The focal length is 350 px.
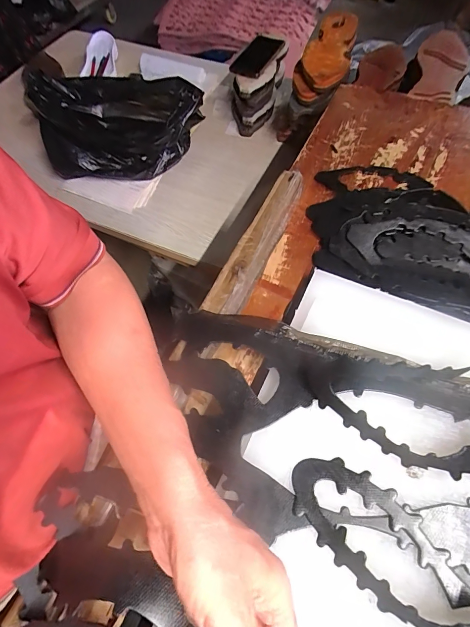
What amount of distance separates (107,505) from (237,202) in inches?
25.25

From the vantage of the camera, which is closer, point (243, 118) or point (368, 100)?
point (368, 100)

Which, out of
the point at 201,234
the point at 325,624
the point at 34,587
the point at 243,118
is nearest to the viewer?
the point at 325,624

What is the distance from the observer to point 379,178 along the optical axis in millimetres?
530

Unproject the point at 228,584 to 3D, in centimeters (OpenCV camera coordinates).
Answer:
(-0.4, 15.5, 20.0)

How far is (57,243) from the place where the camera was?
27.4 cm

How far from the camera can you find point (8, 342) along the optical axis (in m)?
0.24

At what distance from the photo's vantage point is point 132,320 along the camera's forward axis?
11.83 inches

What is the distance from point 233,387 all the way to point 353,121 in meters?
0.51

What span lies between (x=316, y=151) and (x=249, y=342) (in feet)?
1.23

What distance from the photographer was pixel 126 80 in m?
0.77

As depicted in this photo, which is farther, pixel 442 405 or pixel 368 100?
pixel 368 100

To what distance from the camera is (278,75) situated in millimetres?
941

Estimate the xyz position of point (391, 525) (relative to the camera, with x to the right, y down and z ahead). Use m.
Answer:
(0.130, 0.175, 0.288)

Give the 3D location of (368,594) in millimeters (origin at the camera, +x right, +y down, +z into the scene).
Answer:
(103, 217, 268)

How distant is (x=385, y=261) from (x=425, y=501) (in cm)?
26.1

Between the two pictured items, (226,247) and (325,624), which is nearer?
(325,624)

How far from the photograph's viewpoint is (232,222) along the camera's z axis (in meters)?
0.76

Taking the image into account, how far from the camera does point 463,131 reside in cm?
56.9

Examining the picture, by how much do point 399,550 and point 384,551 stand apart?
0.01m

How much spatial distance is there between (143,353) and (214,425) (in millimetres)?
108

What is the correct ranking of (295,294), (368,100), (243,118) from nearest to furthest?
(295,294) < (368,100) < (243,118)

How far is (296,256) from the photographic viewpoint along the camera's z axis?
47.6 centimetres
